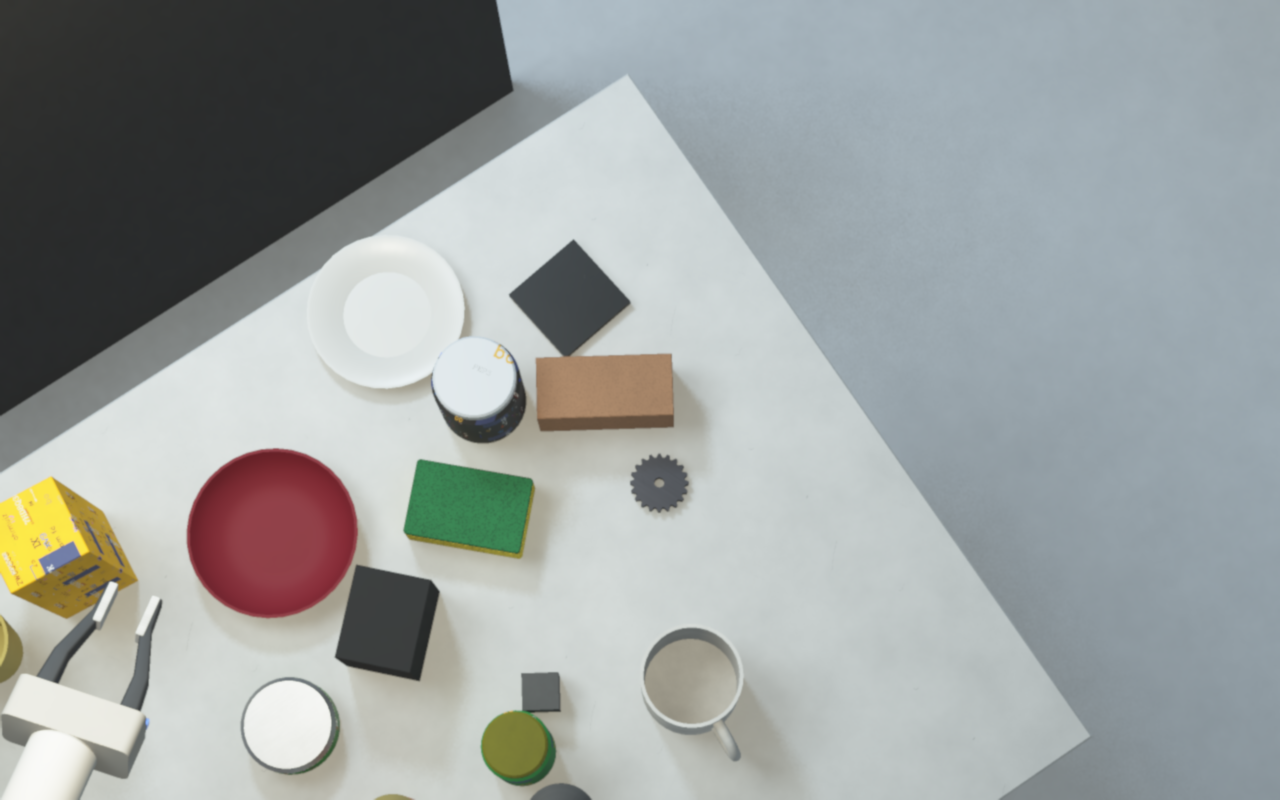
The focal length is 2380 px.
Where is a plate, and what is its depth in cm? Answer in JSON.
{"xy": [384, 311], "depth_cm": 221.3}
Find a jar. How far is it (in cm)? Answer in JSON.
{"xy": [479, 389], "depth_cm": 208.4}
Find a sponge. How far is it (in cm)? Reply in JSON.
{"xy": [469, 508], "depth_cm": 213.8}
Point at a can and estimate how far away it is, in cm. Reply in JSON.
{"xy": [290, 726], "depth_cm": 210.5}
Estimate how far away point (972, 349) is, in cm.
303.4
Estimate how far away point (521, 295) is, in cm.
220.9
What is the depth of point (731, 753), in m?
2.055
